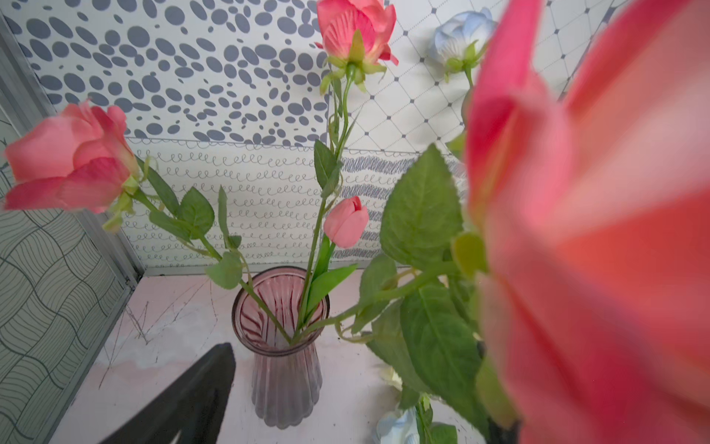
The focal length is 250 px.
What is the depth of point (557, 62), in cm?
41.1
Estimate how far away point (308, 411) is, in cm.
36.0
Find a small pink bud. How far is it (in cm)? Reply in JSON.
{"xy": [346, 222], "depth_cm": 22.5}
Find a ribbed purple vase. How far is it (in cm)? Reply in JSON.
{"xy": [285, 369], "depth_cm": 27.4}
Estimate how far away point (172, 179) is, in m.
0.43
